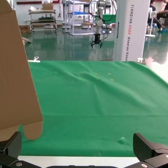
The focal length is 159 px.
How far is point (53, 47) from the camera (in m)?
4.028
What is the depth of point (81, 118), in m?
0.424
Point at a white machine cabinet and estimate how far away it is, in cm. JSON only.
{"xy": [131, 20], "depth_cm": 174.2}
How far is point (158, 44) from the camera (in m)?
4.691
